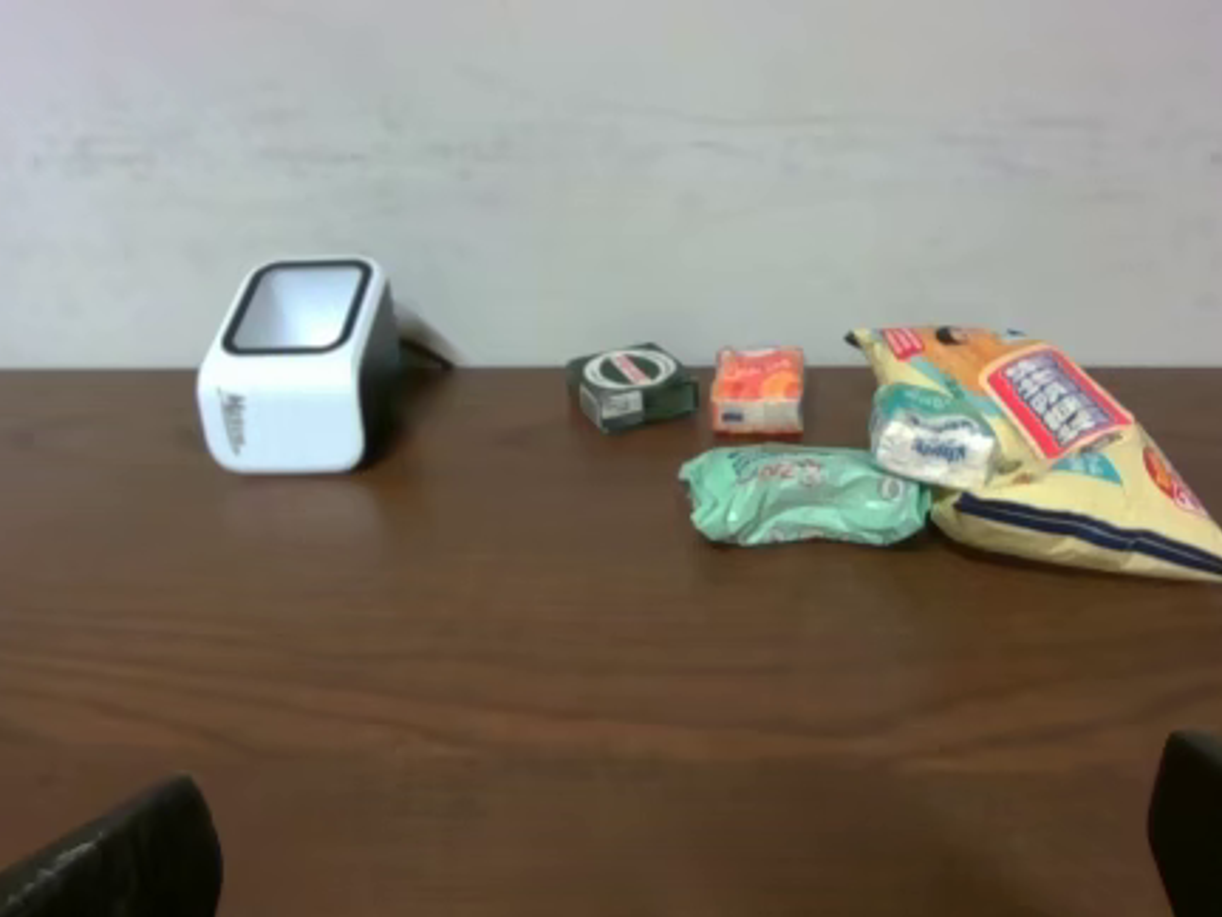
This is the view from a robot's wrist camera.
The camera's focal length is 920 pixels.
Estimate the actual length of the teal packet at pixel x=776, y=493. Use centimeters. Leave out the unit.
10.5
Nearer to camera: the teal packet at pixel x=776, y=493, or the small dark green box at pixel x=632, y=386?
teal packet
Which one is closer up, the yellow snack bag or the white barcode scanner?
yellow snack bag
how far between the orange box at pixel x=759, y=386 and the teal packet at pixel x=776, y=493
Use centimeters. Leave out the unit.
10.8
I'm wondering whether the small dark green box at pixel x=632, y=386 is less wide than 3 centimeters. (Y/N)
N
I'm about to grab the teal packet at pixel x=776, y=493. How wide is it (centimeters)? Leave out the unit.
4.2
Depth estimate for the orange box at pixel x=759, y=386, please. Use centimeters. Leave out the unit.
50.2
